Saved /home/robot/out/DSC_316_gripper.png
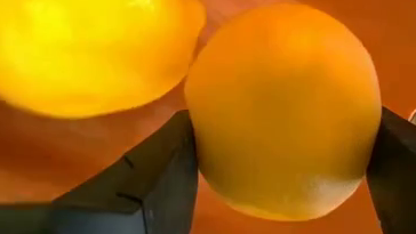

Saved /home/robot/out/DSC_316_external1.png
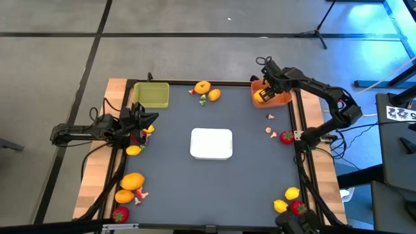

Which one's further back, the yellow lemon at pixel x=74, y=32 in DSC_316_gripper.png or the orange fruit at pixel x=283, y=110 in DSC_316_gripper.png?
the yellow lemon

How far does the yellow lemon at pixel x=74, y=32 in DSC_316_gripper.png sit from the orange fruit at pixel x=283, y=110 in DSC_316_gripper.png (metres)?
0.087 m

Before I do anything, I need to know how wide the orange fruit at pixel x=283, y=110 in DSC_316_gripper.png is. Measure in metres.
0.046 m

